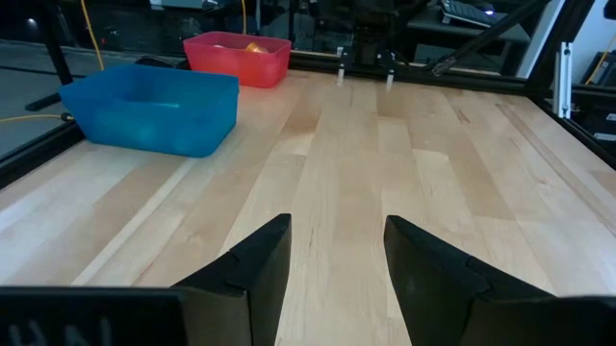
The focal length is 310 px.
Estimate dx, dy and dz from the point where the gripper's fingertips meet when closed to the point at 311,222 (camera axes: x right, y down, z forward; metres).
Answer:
(-0.010, 0.026, 0.195)

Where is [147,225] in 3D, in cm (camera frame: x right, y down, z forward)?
(-15.1, 4.6, 28.6)

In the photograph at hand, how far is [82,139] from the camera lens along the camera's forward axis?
1.321 feet

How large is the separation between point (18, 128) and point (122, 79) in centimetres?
244.8

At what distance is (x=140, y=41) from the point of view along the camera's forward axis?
3549 mm

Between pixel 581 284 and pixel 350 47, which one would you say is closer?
pixel 581 284

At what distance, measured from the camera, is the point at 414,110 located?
1.848 ft

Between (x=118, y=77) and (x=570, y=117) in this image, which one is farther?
(x=570, y=117)

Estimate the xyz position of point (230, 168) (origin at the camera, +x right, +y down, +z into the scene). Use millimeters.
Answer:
(-96, -9, 371)

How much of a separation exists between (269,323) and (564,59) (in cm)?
75.9

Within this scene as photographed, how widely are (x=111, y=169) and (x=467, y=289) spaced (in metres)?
0.39

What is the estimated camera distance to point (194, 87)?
45.6 centimetres

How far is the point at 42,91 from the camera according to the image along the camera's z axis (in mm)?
2713

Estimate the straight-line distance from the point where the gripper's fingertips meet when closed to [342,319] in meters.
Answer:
0.14

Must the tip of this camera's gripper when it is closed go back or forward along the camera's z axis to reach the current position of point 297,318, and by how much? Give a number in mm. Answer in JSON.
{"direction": "forward", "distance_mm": 112}

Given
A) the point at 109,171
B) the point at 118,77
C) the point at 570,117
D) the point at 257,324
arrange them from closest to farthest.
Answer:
the point at 257,324 < the point at 109,171 < the point at 118,77 < the point at 570,117

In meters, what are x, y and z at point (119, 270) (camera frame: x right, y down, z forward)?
(-0.151, 0.075, 0.244)

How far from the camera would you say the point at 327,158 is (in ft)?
1.33

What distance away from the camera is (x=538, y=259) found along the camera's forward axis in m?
0.28

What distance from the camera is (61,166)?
352mm

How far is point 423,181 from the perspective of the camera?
0.38 m

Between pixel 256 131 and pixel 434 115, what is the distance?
0.31m

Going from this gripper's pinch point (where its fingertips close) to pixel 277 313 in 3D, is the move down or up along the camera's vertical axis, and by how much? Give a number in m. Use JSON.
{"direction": "down", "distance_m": 0.020}

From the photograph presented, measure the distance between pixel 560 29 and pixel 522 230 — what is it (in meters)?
0.52

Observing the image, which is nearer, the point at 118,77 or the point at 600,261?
the point at 600,261

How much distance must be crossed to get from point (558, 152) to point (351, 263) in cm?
40.6

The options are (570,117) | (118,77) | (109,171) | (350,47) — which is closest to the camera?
(109,171)
